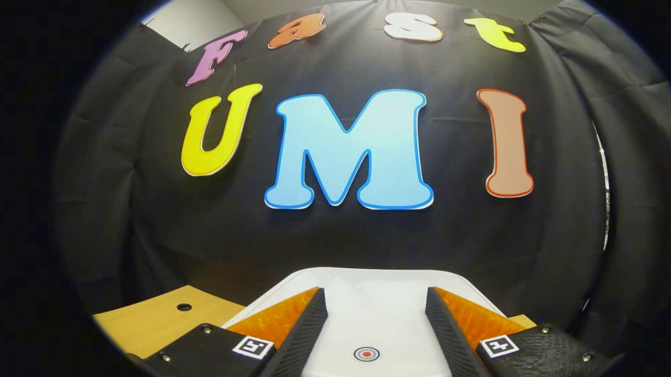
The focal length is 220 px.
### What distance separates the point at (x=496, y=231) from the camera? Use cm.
37

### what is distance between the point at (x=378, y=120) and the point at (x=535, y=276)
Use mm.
609

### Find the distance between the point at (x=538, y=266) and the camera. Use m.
0.34

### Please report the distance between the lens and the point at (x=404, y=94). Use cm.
42

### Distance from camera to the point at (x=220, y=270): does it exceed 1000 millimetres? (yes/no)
no

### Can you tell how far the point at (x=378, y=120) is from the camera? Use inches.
17

